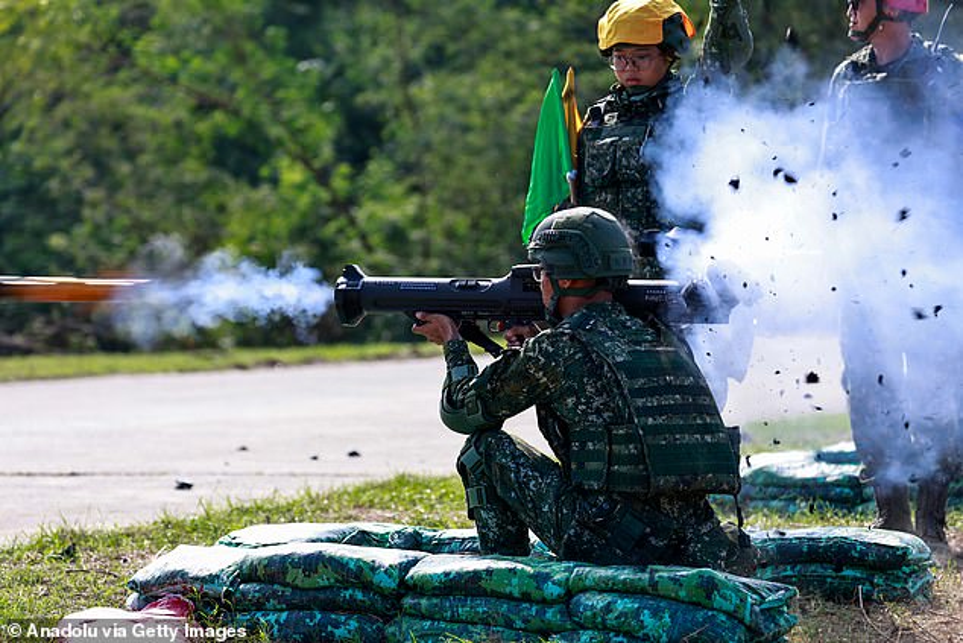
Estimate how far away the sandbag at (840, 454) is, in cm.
1396.0
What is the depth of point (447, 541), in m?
9.867
